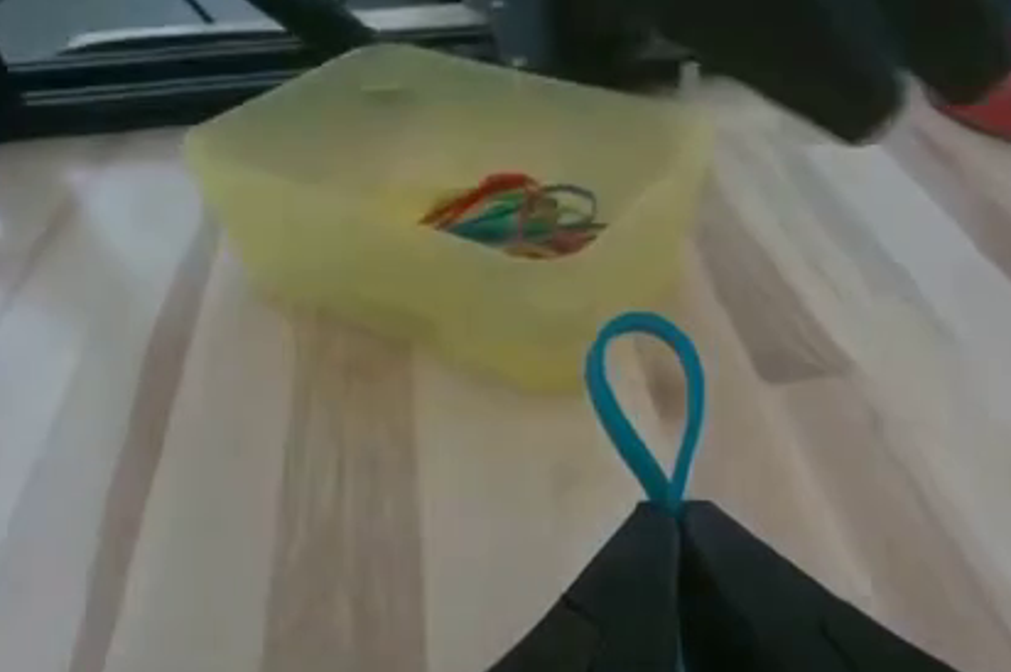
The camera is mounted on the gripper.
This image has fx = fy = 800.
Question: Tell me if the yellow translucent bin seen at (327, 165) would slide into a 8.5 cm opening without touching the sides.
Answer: No

